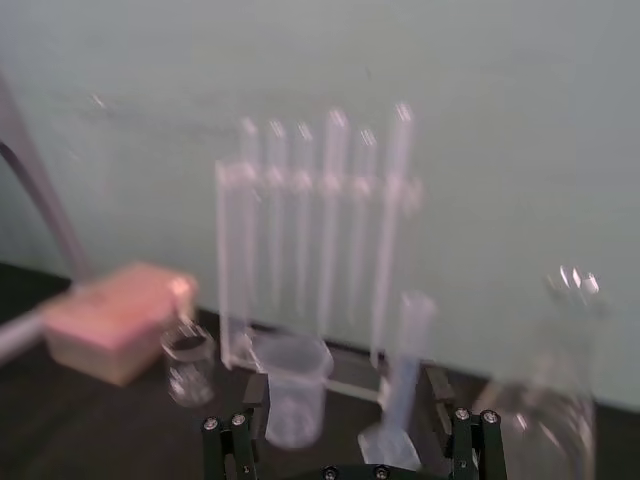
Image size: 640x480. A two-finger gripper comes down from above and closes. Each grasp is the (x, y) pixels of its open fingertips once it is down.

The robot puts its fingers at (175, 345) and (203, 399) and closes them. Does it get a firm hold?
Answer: Yes

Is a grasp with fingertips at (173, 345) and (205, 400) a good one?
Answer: Yes

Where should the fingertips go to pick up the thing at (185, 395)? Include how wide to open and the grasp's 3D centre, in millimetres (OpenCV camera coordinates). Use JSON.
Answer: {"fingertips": [[154, 356], [228, 384]], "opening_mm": 78, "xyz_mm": [-115, 106, 335]}

